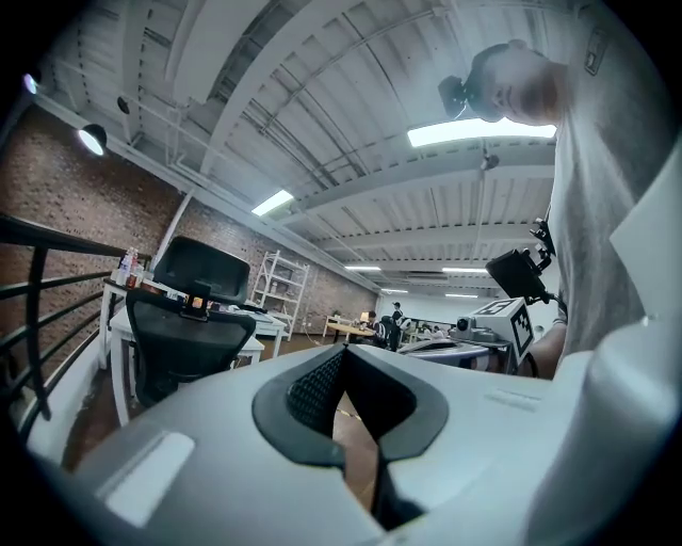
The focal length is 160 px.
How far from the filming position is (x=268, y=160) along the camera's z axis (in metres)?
2.183

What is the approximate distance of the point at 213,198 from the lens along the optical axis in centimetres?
273.5

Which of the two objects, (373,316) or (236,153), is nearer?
(236,153)

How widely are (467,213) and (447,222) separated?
434 millimetres

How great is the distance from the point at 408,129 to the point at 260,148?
217.5 cm

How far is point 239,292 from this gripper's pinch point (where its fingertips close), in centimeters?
60.0

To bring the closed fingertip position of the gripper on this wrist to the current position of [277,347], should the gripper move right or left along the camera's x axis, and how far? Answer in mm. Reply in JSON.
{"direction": "left", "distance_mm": 779}

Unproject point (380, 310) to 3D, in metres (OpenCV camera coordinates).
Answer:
(1.313, 1.439, 5.428)

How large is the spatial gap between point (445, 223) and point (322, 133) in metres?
2.625

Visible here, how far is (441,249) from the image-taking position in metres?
3.671

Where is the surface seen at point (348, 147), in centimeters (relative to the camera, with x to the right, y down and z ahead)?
(7.5, -157.8, 179.7)

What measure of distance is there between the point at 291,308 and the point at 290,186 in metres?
3.274

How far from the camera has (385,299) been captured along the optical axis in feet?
17.861

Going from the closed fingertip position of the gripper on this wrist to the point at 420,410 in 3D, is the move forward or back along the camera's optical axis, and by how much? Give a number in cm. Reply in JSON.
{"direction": "back", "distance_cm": 5.9}

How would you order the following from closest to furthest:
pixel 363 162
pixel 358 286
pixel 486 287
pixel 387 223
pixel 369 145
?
pixel 369 145 → pixel 363 162 → pixel 387 223 → pixel 486 287 → pixel 358 286

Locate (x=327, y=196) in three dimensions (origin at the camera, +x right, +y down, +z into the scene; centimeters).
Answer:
(-26.4, -124.5, 260.9)

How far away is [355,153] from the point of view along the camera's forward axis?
186.3 cm

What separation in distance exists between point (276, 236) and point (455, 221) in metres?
4.147

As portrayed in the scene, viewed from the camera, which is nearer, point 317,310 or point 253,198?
point 253,198

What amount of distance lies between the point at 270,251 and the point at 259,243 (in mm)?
347

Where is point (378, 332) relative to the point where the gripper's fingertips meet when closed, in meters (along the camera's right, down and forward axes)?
(0.843, 1.445, 3.547)

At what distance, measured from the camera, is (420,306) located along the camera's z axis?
4.916 meters

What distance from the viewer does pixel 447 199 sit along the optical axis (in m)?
2.211

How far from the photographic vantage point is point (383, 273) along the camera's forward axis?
5.092 metres

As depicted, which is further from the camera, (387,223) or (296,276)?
(296,276)

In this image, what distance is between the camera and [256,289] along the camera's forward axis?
3.620 m

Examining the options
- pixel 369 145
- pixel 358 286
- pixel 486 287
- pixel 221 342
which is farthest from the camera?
pixel 358 286
